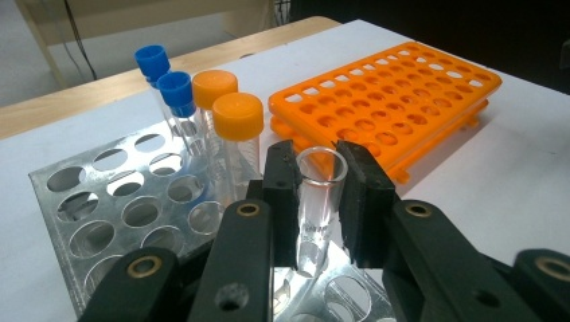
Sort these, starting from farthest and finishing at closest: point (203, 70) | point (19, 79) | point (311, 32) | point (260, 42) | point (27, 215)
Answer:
point (19, 79) > point (311, 32) > point (260, 42) > point (203, 70) > point (27, 215)

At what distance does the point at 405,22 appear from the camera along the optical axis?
111.7 cm

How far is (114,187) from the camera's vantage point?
0.501 ft

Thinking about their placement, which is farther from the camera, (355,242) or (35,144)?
(35,144)

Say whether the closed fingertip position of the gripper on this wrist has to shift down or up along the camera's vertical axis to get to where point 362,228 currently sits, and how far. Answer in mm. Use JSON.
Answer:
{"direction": "down", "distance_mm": 17}

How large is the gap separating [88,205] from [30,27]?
4.704 ft

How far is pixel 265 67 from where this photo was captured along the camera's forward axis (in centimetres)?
41.2

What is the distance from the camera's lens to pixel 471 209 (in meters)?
0.247

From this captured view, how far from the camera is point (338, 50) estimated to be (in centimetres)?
46.4

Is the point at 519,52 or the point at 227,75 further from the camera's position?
the point at 519,52

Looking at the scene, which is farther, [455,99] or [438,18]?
[438,18]

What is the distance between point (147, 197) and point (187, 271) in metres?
0.092

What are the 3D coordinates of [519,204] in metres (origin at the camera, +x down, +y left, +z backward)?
(0.038, -0.207, -0.255)

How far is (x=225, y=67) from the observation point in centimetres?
40.6

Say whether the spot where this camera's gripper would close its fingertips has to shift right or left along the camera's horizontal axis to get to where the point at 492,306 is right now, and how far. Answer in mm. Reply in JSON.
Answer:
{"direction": "right", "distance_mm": 25}

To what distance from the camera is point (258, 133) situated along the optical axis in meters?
0.120

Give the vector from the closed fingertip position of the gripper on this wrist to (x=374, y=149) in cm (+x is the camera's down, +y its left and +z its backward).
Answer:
(-1.1, -6.0, -11.6)

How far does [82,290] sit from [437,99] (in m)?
0.304

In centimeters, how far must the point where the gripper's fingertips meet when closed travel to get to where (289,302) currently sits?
5.5

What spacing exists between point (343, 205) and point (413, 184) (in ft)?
0.652

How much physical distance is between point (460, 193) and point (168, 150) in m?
0.245

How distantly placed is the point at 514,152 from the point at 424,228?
31.8cm

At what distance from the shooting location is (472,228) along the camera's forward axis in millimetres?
234

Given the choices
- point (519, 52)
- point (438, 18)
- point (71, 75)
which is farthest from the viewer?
point (71, 75)

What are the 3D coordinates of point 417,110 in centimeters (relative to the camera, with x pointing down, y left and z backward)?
(-4.6, -12.0, -26.4)

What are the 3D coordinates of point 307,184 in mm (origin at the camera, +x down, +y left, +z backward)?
(7, -7, -88)

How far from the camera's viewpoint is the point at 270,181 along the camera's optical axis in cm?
8.3
